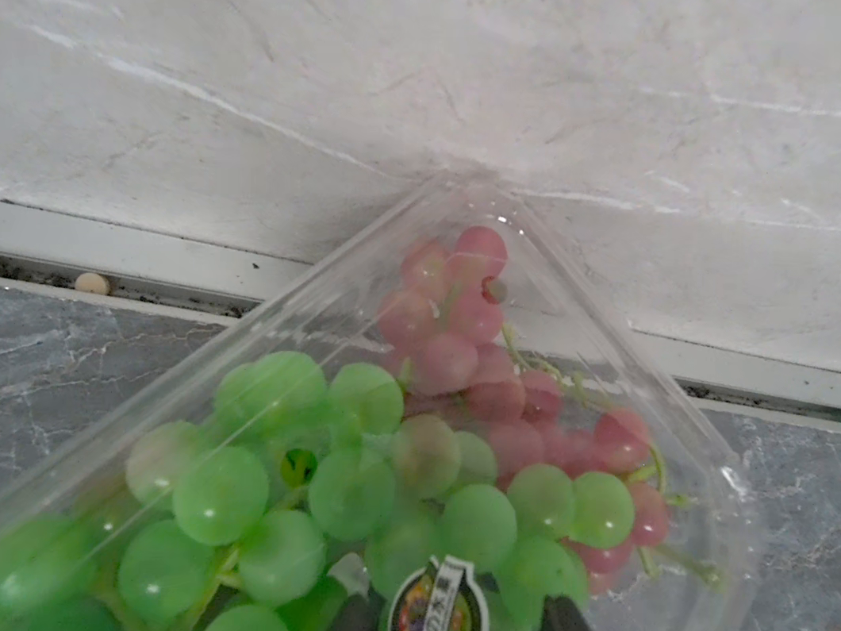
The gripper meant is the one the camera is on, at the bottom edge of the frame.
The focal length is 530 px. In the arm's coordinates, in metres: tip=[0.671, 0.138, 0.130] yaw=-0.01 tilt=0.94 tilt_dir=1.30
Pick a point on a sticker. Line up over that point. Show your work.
Sticker: pixel (439, 617)
Spot straight below the gripper: (469, 619)
Offset right in the picture ≈ -0.009 m
Offset up in the picture ≈ 0.001 m
Picture right, in the arm's axes = (cos(yaw), sin(yaw)) = (cos(-0.01), sin(-0.01)) = (1.000, -0.010)
Picture up, in the arm's axes = (-sin(yaw), cos(yaw)) = (0.010, 1.000)
Move = offset right · picture right + offset up · picture up = -0.009 · (1.000, -0.010) + 0.001 · (0.010, 1.000) = (-0.009, 0.001) m
Goal = tip + move = (0.671, 0.138) + (-0.009, 0.001) = (0.662, 0.139) m
Distance to move = √((-0.009)² + 0.001²) = 0.009 m
Already lined up (within 0.02 m)? 0.009 < 0.02, so yes
